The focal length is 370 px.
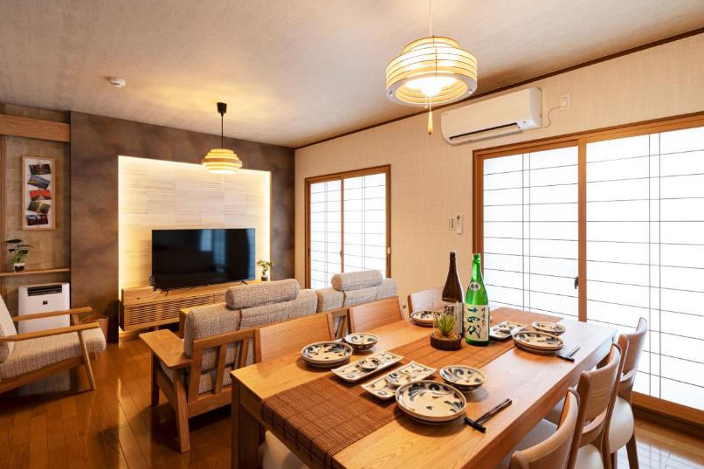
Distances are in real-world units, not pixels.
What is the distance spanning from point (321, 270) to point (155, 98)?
10.7 feet

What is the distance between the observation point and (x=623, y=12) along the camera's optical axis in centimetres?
224

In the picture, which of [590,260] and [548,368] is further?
[590,260]

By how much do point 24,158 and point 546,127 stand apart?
17.5ft

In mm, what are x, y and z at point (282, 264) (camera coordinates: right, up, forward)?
(-1148, -499, 6040)

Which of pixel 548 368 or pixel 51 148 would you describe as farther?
pixel 51 148

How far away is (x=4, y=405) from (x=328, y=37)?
12.0 ft

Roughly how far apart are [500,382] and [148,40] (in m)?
3.00

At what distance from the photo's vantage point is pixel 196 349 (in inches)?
84.8

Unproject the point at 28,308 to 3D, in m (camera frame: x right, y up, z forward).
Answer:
(-3.38, -0.78, 3.80)

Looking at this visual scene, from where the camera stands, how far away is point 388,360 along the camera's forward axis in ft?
4.97

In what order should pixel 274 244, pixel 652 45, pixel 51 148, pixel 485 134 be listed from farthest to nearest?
pixel 274 244
pixel 51 148
pixel 485 134
pixel 652 45

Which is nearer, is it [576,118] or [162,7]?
[162,7]

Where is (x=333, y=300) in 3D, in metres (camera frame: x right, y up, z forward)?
(-0.14, -0.50, 2.78)

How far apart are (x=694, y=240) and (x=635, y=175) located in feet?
1.91

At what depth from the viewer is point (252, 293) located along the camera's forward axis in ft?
7.93

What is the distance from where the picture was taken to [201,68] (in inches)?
119

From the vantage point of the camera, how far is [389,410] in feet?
3.85

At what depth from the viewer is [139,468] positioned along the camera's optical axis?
6.75ft

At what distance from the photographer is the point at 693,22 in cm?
232

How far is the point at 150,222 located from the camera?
4801mm

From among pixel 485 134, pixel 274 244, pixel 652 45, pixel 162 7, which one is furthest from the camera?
pixel 274 244

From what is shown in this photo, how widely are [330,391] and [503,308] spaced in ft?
5.33
